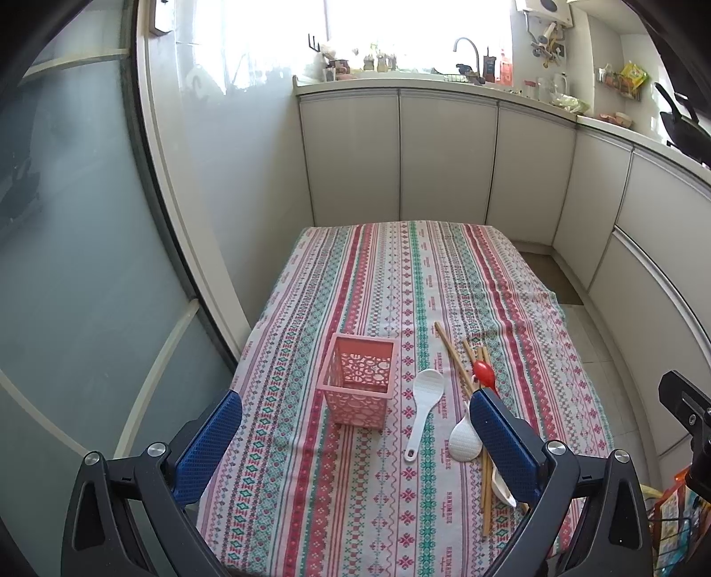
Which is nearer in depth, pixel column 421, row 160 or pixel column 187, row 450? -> pixel column 187, row 450
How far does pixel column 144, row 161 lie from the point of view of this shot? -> 0.204 meters
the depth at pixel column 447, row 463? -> 0.288 meters
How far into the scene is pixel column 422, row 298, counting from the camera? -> 0.517 meters
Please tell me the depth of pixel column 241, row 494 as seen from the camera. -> 0.260 meters
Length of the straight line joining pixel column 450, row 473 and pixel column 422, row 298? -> 0.327 meters
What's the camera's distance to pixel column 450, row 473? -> 0.277 meters
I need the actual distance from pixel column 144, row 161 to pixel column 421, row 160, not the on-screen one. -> 1.026 meters
